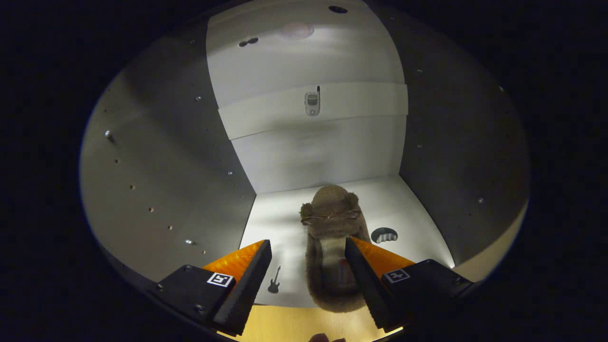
Out of the point at (305,184) and the point at (393,95), the one further from the camera is the point at (305,184).
Looking at the point at (298,204) and the point at (218,103), the one further back is the point at (298,204).
From the camera, the point at (246,173) is more distant than the point at (215,140) by 0.102 metres.
Looking through the camera, the point at (264,191) is about 0.356 metres away.
